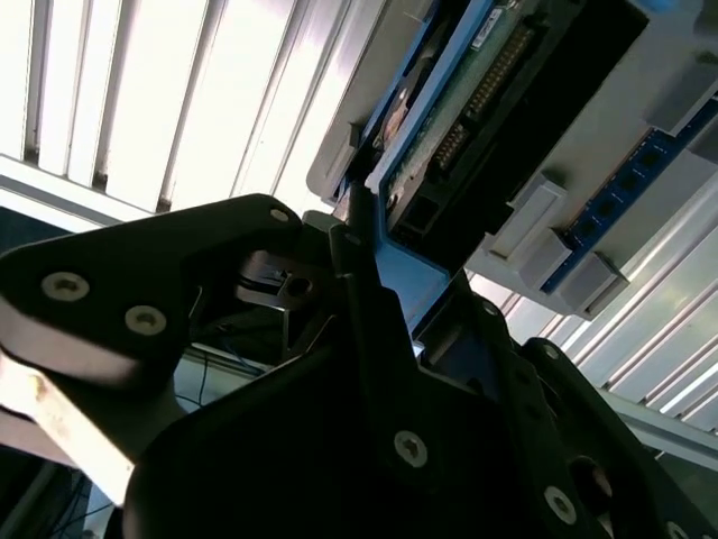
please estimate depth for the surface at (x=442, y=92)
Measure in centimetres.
13.0
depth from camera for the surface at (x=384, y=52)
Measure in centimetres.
22.8
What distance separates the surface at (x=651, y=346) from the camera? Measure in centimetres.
33.1
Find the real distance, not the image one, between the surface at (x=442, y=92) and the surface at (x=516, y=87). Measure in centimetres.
3.3
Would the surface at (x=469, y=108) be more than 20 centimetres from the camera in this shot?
No.
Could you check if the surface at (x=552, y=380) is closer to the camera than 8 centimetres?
No.
